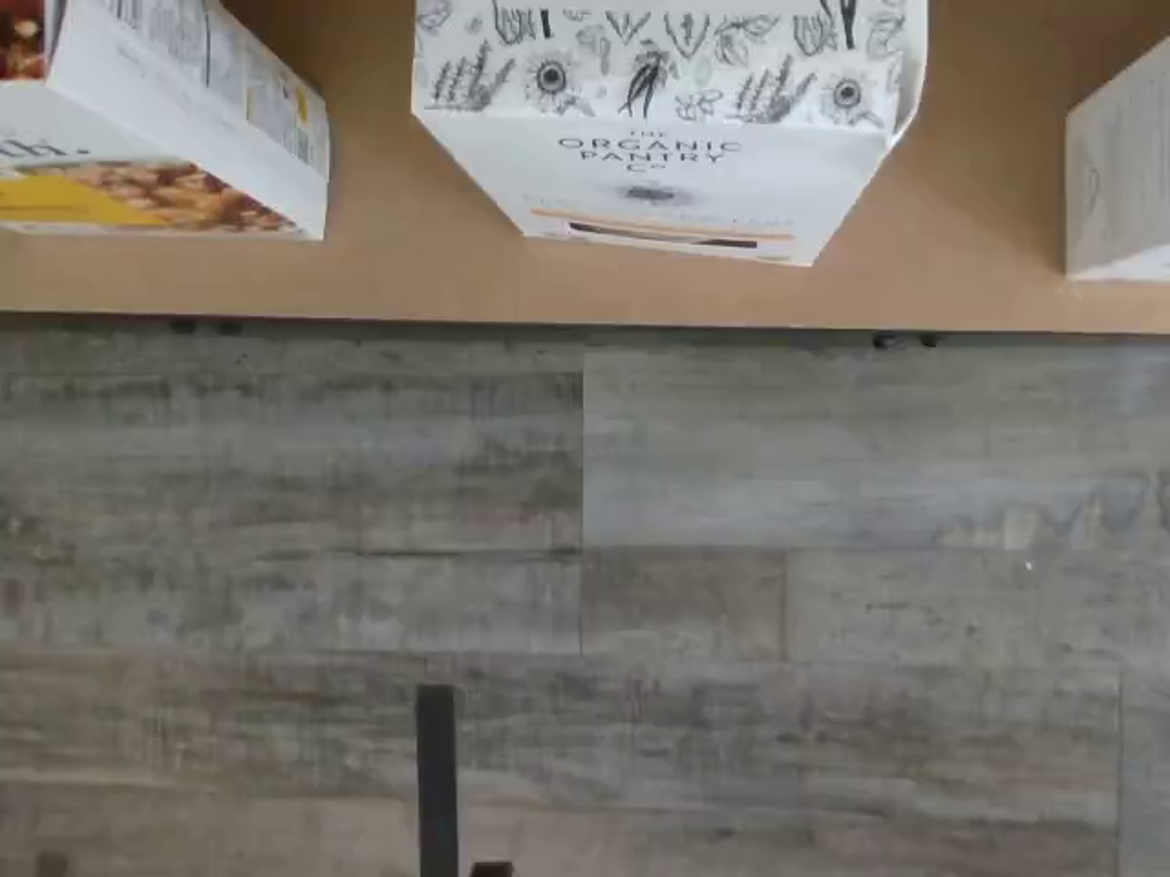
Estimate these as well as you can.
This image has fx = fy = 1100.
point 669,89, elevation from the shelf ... 18.4 cm
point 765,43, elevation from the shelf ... 18.7 cm
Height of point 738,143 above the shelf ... 16.6 cm
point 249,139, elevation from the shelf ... 8.8 cm
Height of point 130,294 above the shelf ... 0.0 cm
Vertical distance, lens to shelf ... 45.3 cm
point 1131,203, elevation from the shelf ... 6.8 cm
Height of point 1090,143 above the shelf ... 2.8 cm
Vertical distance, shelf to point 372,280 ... 0.0 cm
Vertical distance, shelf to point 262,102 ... 7.6 cm
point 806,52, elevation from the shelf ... 18.7 cm
